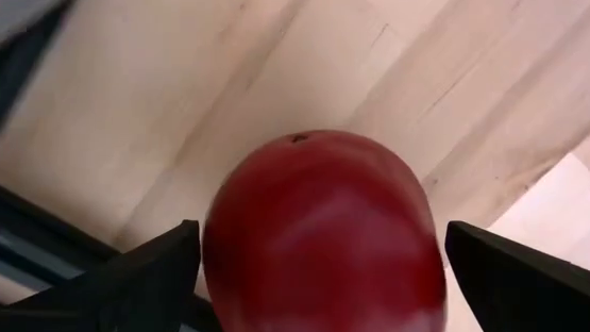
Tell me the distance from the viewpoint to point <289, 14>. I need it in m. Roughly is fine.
0.13 m
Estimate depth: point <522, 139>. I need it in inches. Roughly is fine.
6 in
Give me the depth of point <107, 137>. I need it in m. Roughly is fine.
0.13 m
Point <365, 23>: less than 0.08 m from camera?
Nope
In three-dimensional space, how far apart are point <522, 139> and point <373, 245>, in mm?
113 mm
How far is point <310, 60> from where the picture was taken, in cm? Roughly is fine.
13 cm
